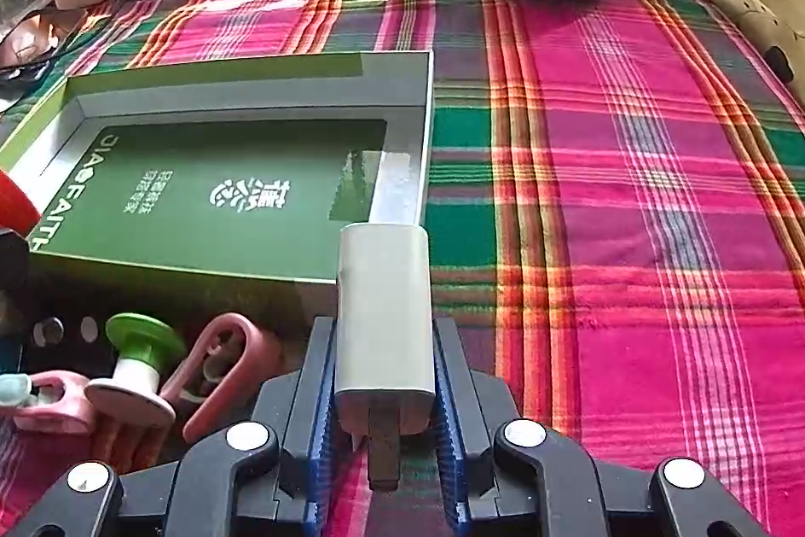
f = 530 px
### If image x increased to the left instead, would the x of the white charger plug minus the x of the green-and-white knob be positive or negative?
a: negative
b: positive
a

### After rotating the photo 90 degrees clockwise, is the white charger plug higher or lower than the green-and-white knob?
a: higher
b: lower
b

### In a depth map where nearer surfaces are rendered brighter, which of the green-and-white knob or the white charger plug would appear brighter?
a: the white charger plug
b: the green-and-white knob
a

